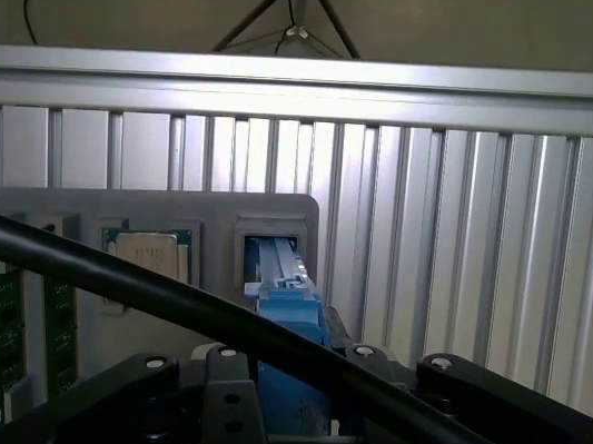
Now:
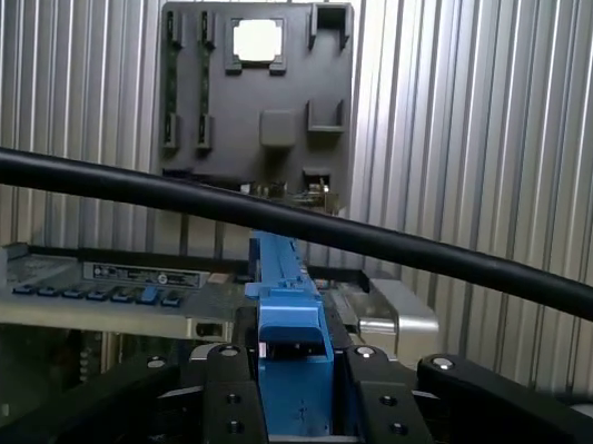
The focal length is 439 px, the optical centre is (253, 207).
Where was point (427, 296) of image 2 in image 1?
out of view
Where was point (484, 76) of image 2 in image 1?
[540, 313]
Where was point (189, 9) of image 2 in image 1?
[36, 204]
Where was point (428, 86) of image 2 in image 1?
[445, 329]
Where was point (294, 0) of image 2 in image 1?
[215, 183]
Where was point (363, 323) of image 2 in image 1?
out of view
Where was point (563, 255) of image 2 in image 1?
out of view
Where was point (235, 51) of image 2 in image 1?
hidden
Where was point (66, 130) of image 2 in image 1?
out of view
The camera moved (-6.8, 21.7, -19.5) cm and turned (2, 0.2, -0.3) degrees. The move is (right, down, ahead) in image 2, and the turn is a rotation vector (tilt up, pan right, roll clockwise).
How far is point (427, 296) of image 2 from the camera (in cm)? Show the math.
Match in image 1: out of view, so can't triangulate
Estimated depth ≈ 48.0 cm
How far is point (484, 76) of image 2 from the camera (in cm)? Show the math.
Match in image 1: (540, 313)
Lens distortion: small
With the camera's turn undone = (540, 313) rotated by (-2, -0.2, 0.3) degrees = (540, 331)
Disparity in y = 331 − 76 = 255 px
Pixels from centre = 331 − 207 = 124 px
Depth = (focal length × move down − pixels from centre × move ahead) / disparity = (439 × 21.7 − 124 × (-19.5)) / 255 = (9526.3 − (-2418)) / 255 = 11944.3 / 255 = 46.8 cm
